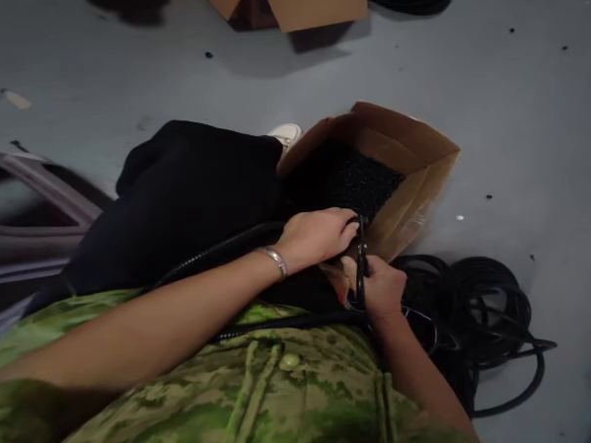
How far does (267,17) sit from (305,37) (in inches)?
5.21

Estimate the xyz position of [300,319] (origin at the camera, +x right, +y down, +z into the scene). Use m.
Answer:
(0.011, 0.135, 0.366)

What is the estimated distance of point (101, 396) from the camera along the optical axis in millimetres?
253

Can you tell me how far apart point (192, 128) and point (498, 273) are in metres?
1.058

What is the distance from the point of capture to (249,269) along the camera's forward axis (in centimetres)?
34.1

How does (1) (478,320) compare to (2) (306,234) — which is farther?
(1) (478,320)

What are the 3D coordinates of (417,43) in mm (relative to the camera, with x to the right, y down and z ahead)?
(428, -846, 949)

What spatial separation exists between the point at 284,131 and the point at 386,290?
1.912 ft

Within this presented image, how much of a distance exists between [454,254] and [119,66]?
45.76 inches

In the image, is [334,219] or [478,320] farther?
[478,320]

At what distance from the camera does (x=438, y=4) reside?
3.080 ft

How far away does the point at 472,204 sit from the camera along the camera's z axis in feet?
3.188

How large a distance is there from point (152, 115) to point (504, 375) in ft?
4.473

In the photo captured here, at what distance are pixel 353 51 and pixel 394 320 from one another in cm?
104.0

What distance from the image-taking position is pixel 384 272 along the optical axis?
1.443 ft

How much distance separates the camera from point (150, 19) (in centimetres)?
82.0

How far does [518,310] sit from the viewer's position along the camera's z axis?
0.956 meters

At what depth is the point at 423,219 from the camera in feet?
1.798

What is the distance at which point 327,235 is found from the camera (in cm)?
38.3

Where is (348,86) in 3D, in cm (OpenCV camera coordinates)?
(16.7, -57.7, 93.0)
